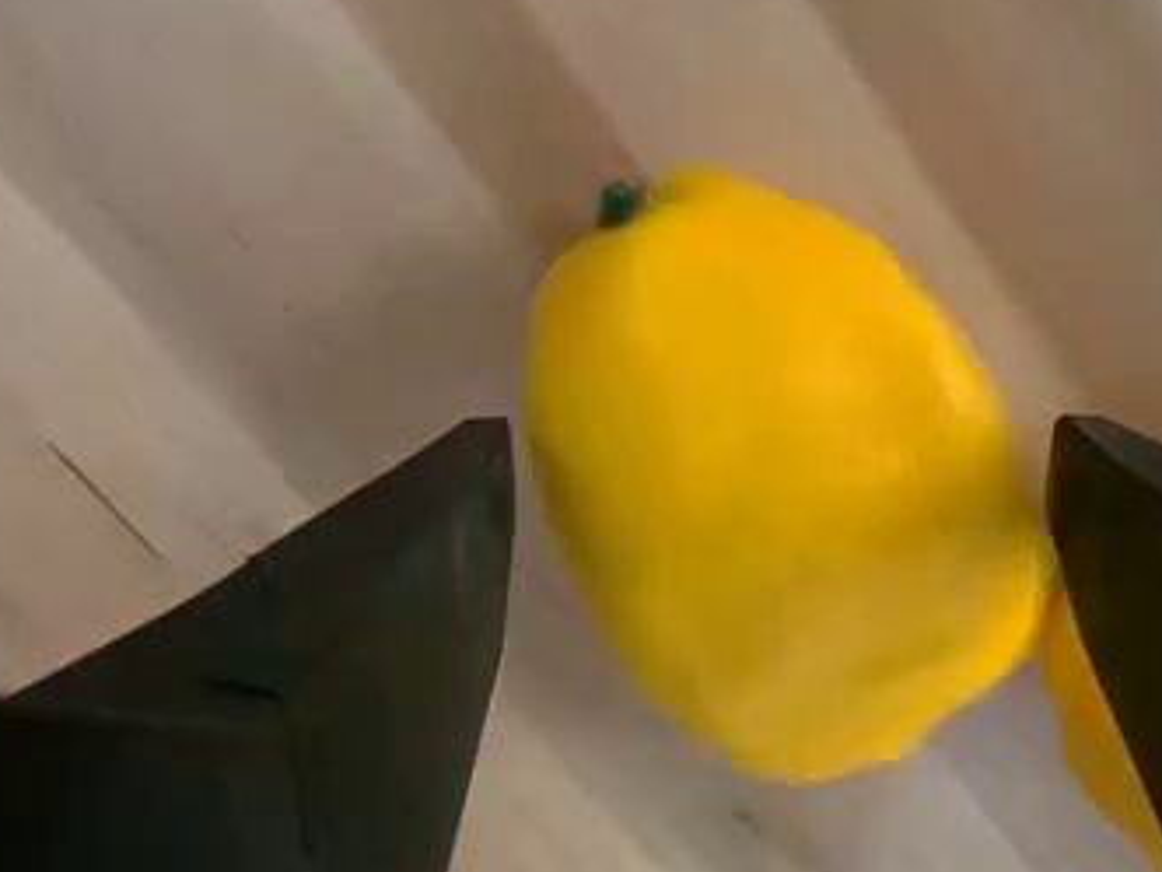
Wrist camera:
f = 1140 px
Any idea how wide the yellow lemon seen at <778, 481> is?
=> Something like 44 mm.
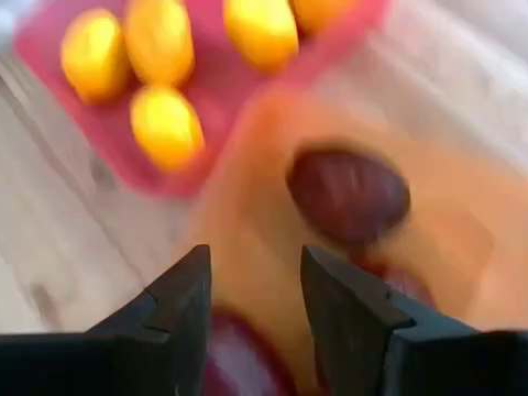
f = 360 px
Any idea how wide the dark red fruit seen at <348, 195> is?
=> Something like 68 mm.
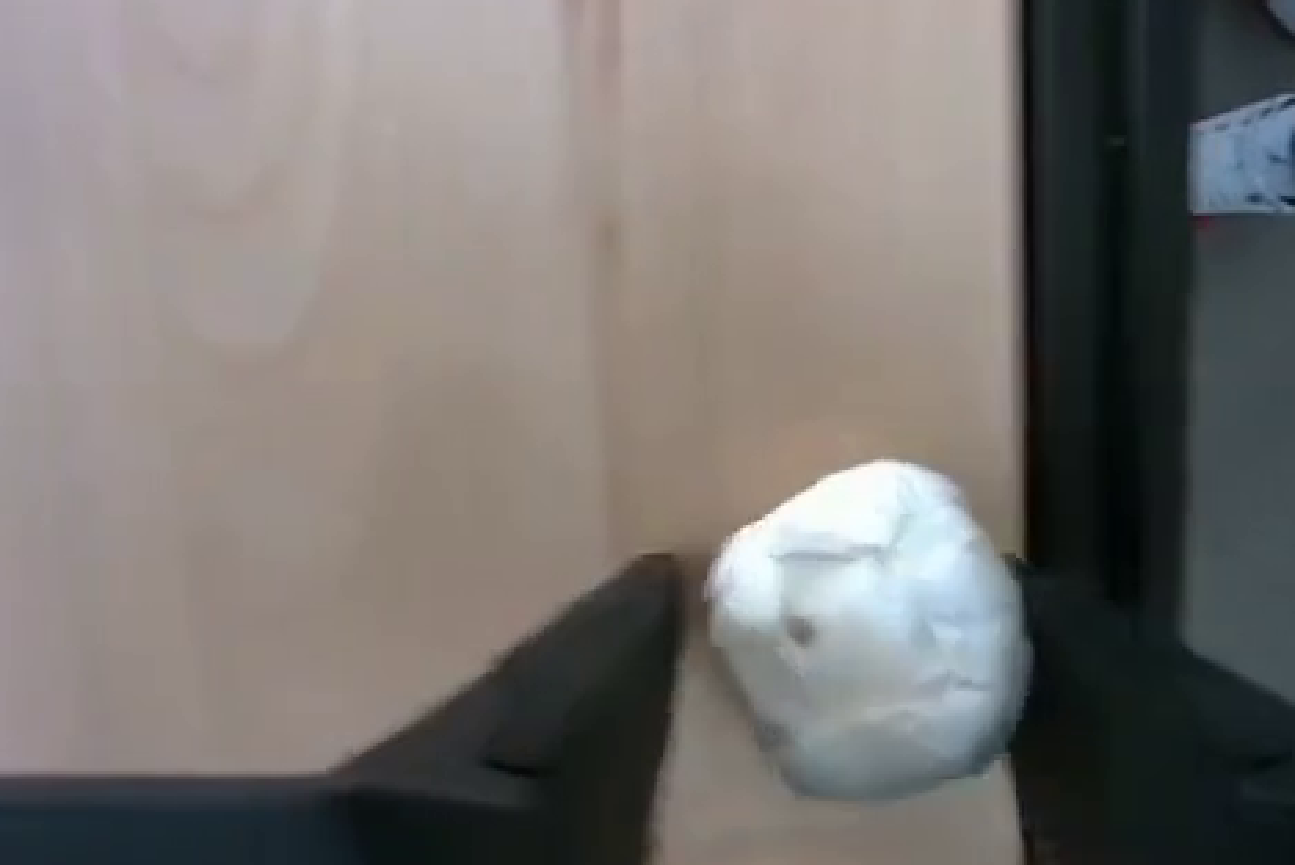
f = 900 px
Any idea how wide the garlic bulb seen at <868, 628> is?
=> Something like 31 mm.
